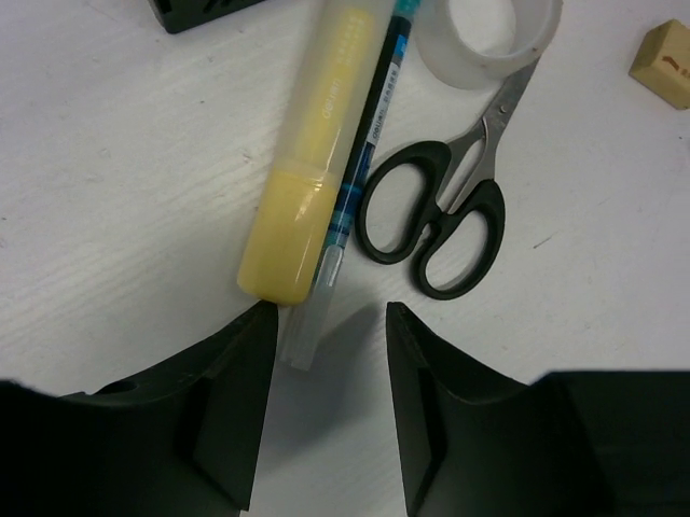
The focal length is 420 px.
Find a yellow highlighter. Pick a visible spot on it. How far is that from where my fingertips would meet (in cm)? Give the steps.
Where the fingertips would meet: pixel (331, 310), depth: about 14.9 cm
Yellow highlighter: pixel (339, 65), depth: about 13.8 cm
Ahead = object depth - fingertip depth = 13.8 - 14.9 = -1.1 cm
Right of the fingertips: about 0.3 cm
Down from the fingertips: about -8.2 cm
Straight-line distance = sqrt(ahead^2 + right^2 + down^2) = sqrt((-1.1)^2 + 0.3^2 + (-8.2)^2) = 8.3 cm
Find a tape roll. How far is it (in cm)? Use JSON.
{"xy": [466, 69], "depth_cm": 14.9}
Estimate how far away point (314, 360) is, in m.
0.155
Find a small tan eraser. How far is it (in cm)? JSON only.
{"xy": [660, 67], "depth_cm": 16.8}
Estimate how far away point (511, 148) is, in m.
0.167
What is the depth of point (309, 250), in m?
0.135
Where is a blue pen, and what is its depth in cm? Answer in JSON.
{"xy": [300, 334], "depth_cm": 15.0}
